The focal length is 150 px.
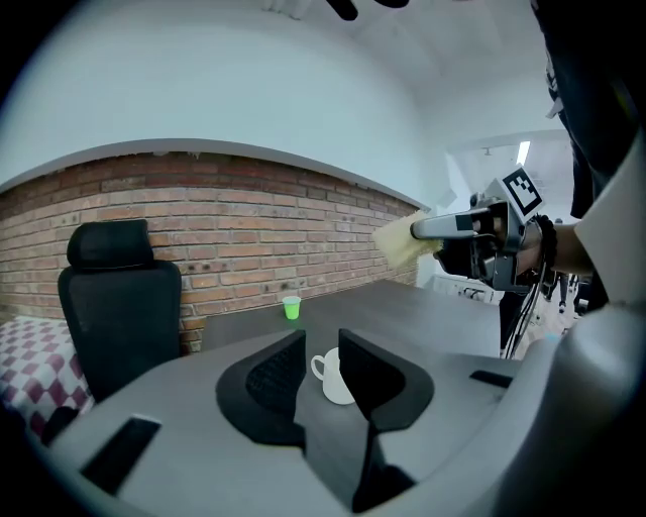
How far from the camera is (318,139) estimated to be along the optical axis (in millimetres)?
645

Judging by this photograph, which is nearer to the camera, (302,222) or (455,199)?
(302,222)

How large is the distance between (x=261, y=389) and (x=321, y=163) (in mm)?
807

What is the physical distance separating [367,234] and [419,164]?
111.4cm

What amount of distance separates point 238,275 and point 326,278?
495mm

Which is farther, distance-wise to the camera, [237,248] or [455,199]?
[455,199]

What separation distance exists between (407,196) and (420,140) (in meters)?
1.003

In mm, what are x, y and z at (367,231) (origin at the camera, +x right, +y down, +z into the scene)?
(333, -184, 1108)

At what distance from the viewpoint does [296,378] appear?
8.0 cm

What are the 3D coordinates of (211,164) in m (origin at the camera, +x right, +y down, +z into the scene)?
(-0.489, -0.404, 0.518)

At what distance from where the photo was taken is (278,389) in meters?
0.061

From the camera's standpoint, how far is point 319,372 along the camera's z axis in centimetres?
34.1

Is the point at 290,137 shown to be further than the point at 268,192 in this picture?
No

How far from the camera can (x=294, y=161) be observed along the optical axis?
646 mm

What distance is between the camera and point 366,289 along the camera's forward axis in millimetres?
1016

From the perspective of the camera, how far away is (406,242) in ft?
0.638

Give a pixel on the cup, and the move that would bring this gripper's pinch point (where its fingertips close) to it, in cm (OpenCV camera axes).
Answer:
(330,382), offset (0.6, 19.8, 14.3)

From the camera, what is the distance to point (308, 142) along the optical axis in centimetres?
61.6
